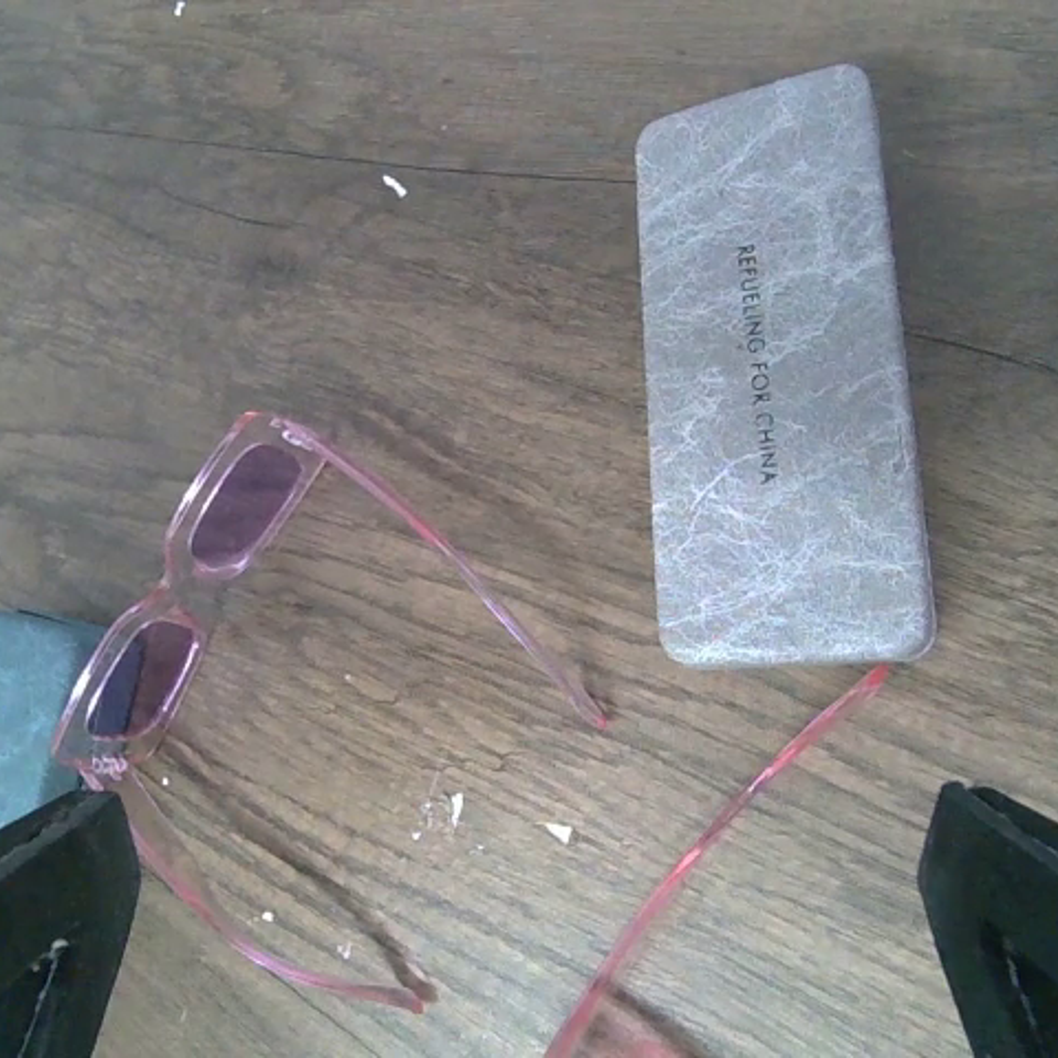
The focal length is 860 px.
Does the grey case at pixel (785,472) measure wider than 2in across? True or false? True
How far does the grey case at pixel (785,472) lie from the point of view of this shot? 21.7cm
